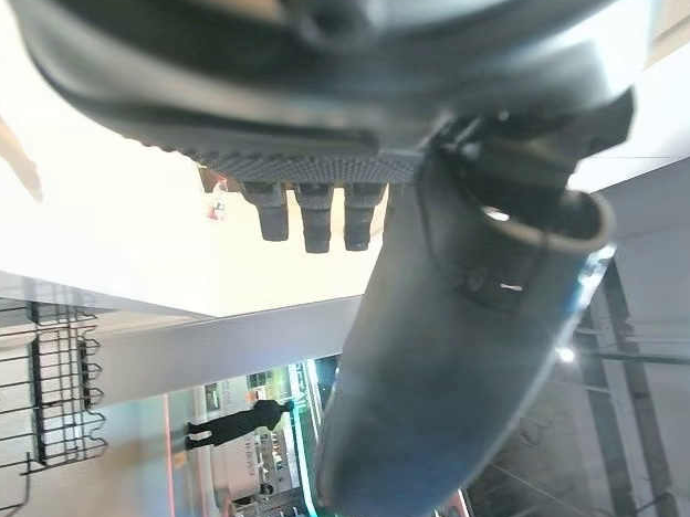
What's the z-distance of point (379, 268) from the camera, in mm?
Close to 74 millimeters.
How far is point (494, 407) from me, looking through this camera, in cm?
That's 7.0 centimeters.
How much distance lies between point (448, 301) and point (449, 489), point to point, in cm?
I'd say 5.7 centimeters.
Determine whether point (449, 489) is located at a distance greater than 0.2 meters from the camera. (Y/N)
N
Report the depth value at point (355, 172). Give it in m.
Maybe 0.069 meters.
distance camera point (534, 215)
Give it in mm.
Roughly 59 millimeters.
